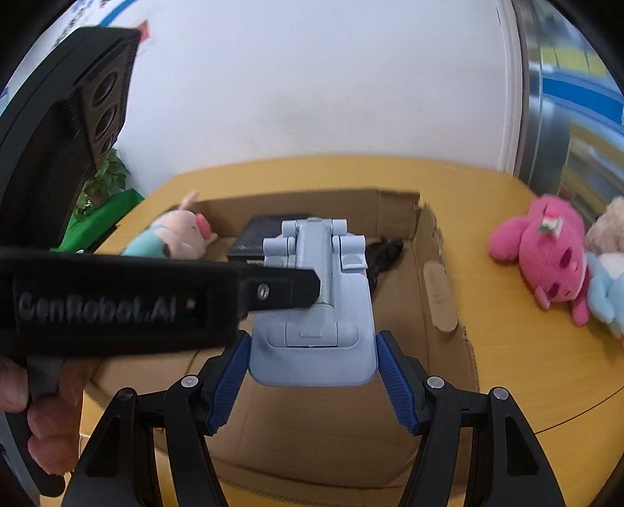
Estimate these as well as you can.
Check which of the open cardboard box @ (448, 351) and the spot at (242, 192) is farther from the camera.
Probably the spot at (242, 192).
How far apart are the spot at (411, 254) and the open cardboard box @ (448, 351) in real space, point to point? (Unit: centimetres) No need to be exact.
I'd say 18 centimetres.
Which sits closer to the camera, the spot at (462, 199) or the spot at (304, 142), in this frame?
That would be the spot at (462, 199).
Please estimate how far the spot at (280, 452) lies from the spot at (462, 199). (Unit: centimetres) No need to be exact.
57 centimetres or so.
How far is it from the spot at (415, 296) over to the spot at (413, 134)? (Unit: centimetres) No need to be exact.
They're about 62 centimetres apart.
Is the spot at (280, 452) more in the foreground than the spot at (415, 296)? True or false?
True.
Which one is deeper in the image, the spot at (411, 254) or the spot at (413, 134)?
The spot at (413, 134) is the more distant one.
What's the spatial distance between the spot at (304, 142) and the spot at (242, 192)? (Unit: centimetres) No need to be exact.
That's roughly 31 centimetres.
